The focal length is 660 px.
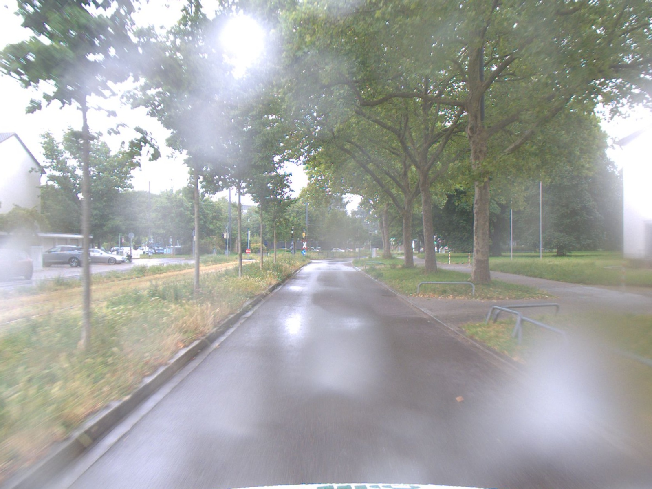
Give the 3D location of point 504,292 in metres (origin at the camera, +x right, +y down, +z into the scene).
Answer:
(5.40, 1.39, 19.90)

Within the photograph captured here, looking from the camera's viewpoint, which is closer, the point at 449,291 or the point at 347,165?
the point at 449,291

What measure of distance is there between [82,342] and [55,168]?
6326 cm

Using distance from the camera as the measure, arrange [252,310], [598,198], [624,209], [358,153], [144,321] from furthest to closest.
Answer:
1. [598,198]
2. [624,209]
3. [358,153]
4. [252,310]
5. [144,321]

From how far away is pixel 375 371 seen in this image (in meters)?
8.03

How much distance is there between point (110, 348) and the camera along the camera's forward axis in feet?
26.2

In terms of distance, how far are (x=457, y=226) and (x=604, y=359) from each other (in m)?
60.4

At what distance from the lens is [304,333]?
11436mm

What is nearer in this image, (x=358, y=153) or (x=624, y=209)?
(x=358, y=153)

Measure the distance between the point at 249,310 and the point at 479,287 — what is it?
915cm

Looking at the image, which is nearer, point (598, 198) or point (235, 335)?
point (235, 335)

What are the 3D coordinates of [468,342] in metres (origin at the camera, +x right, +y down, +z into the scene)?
(2.31, 1.52, 10.65)

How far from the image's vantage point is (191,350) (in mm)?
8984

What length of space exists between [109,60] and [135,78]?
0.70 meters

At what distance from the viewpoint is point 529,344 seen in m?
9.77

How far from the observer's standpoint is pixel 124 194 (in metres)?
69.9

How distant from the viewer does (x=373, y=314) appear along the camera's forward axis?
15.3 m

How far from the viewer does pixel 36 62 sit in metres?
6.47

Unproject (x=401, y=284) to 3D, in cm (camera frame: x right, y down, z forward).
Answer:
(303, 154, 2637)

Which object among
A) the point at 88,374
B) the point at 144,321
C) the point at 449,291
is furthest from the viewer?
the point at 449,291

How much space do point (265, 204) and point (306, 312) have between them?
50.4 ft

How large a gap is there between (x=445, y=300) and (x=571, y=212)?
1781 inches

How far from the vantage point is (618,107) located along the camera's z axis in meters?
23.7
